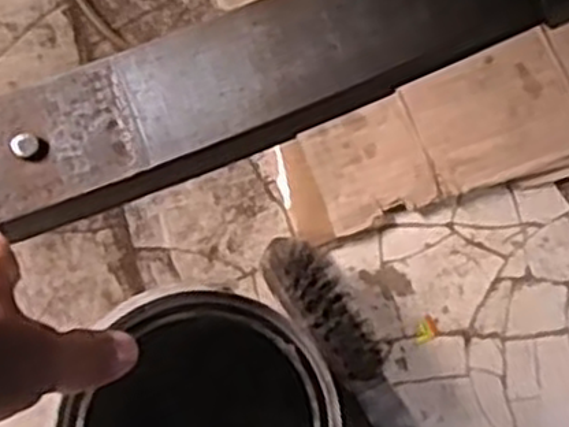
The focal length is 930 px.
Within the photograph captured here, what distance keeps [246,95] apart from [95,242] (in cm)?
28.7

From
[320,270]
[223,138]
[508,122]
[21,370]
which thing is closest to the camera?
[21,370]

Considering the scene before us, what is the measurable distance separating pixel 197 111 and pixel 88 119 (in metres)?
0.05

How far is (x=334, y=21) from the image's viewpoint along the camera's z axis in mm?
453

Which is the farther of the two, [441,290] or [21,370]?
[441,290]

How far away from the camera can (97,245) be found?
699 millimetres

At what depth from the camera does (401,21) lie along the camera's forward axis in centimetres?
44.6

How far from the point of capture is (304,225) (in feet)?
2.26

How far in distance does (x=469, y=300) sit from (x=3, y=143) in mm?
368

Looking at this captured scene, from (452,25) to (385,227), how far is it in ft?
0.89

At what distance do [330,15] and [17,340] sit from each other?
221 mm

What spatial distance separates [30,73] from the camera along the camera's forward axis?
732 mm

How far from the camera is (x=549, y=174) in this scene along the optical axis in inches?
27.77

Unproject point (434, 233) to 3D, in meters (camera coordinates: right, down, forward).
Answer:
(0.112, 0.015, 0.694)

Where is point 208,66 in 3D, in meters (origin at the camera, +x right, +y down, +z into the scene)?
(-0.037, -0.072, 0.456)

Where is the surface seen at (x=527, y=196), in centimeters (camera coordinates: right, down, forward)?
(18.5, -1.3, 70.1)

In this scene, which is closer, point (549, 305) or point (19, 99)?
point (19, 99)

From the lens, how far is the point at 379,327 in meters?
0.68

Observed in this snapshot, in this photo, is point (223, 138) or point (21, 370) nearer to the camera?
point (21, 370)

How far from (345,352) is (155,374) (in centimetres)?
12.8

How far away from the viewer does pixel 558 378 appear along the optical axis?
66.2 centimetres

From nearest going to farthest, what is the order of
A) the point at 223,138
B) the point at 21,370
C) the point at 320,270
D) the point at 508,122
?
the point at 21,370 → the point at 223,138 → the point at 320,270 → the point at 508,122

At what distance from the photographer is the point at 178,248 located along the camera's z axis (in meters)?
0.70
